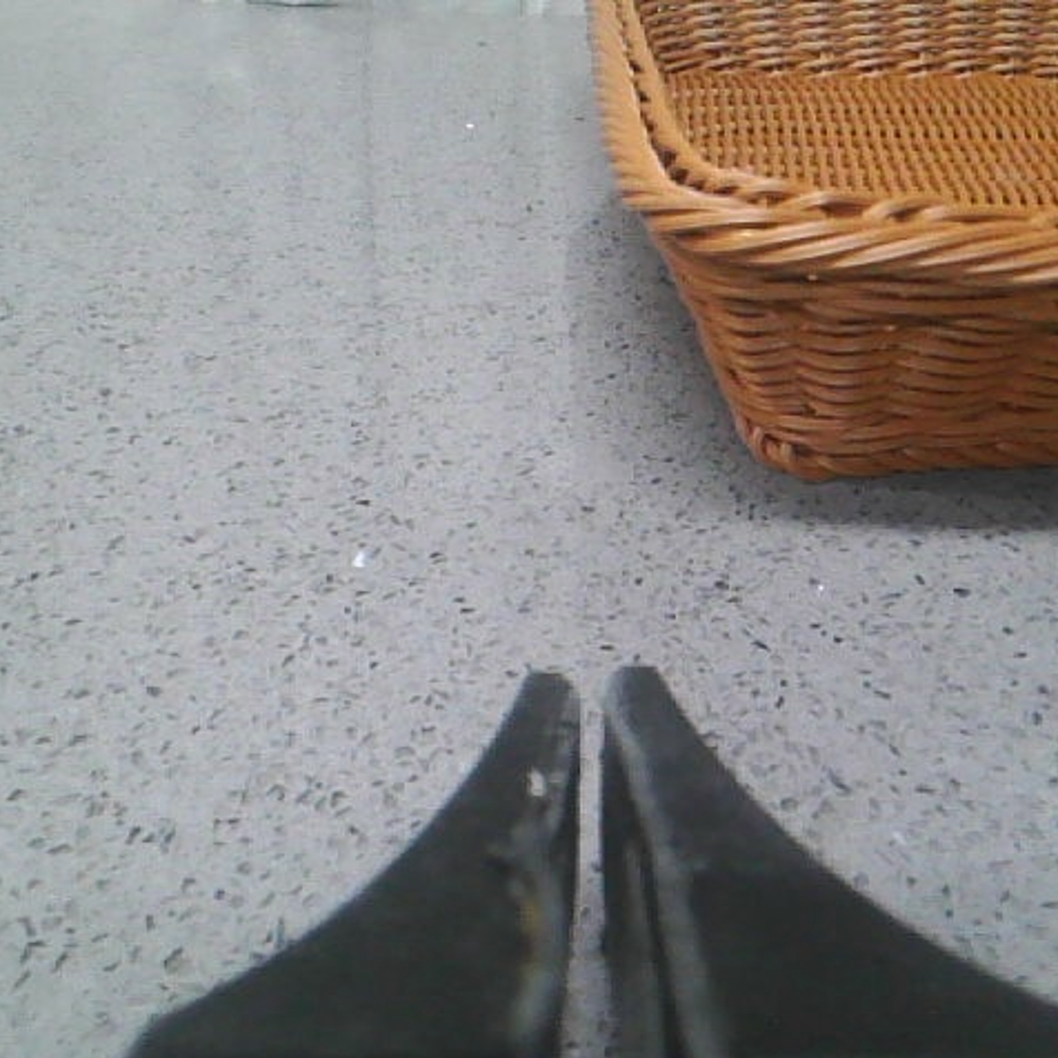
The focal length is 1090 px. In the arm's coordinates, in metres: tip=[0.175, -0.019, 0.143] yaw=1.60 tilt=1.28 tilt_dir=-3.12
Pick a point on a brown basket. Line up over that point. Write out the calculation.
Brown basket: at (943, 292)
Where the gripper would land: (561, 999)
Gap right in the image ≈ 0.060 m
Gap up in the image ≈ 0.096 m
Image right, in the arm's axes = (cos(yaw), sin(yaw)) = (cos(1.60), sin(1.60)) = (-0.029, 1.000)
Image up, in the arm's axes = (-sin(yaw), cos(yaw)) = (-1.000, -0.029)
Move = gap right × image right + gap up × image up = 0.060 × (-0.029, 1.000) + 0.096 × (-1.000, -0.029) = (-0.098, 0.057) m
Target = tip + move = (0.175, -0.019) + (-0.098, 0.057) = (0.077, 0.038) m
Length of the move = √((-0.098)² + 0.057²) = 0.113 m
Lined up before moving (within 0.02 m)? 0.113 ≥ 0.02, so no
